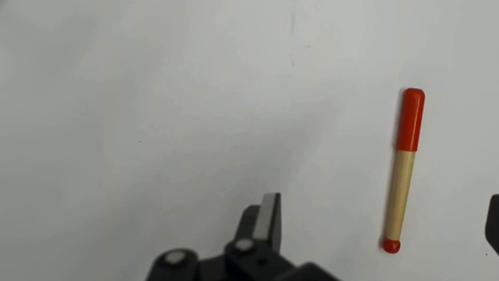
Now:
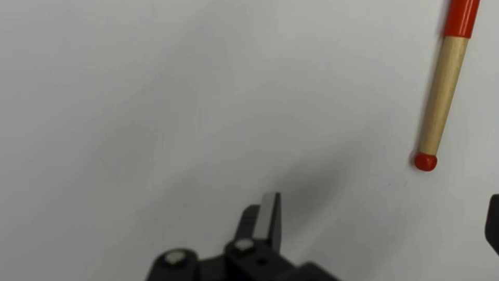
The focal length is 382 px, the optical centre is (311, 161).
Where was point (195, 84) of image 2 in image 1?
[206, 204]
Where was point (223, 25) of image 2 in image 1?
[228, 157]
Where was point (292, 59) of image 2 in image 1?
[283, 177]
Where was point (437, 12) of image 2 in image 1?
[390, 132]
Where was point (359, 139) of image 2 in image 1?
[338, 232]
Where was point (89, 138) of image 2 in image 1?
[116, 258]
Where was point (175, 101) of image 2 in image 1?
[190, 219]
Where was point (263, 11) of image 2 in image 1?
[259, 144]
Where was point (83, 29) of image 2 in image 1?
[115, 171]
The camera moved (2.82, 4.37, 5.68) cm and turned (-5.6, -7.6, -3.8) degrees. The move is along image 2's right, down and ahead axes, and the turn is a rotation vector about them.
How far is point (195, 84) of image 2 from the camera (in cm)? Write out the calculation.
Match in image 1: (206, 204)
Lens distortion: small
With the camera's turn undone = (206, 204) rotated by (5.6, 7.6, 3.8) degrees = (258, 161)
Disparity in y = 161 − 84 = 77 px
Pixels from centre = 161 − 161 = 0 px
Depth = (focal length × move down − pixels from centre × move ahead) / disparity = (382 × 4.37 − 0 × 5.68) / 77 = (1669.34 − 0) / 77 = 1669.34 / 77 = 21.7 cm
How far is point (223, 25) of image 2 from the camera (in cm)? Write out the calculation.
Match in image 1: (228, 157)
Lens distortion: small
With the camera's turn undone = (228, 157) rotated by (5.6, 7.6, 3.8) degrees = (281, 116)
Disparity in y = 116 − 25 = 91 px
Pixels from centre = 116 − 161 = -45 px
Depth = (focal length × move down − pixels from centre × move ahead) / disparity = (382 × 4.37 − (-45) × 5.68) / 91 = (1669.34 − (-255.6)) / 91 = 1924.94 / 91 = 21.2 cm
